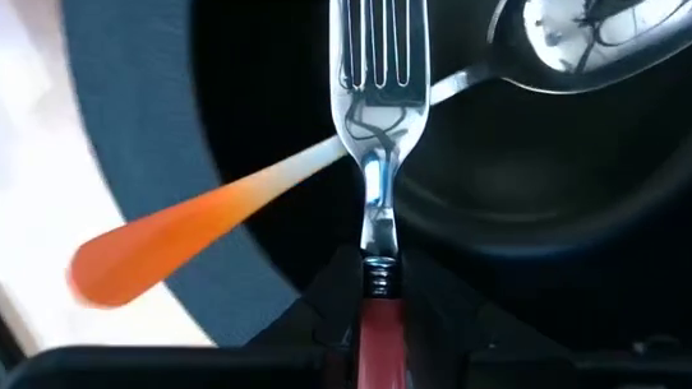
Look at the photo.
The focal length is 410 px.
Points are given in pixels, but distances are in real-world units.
What is the direct line distance between the spot at pixel (328, 271) and the spot at pixel (202, 373)? Tell me briefly.
Roughly 54mm in a straight line.
what is distance of the spot at pixel (318, 70) to the camera
Tell me briefly.
Roughly 168mm.
Distance of the spot at pixel (328, 271) from the lens? Tell me briefly.
Around 87mm.
how far away is the spot at pixel (130, 184) from the spot at pixel (176, 40)
Answer in a sentence.
The distance is about 92mm.
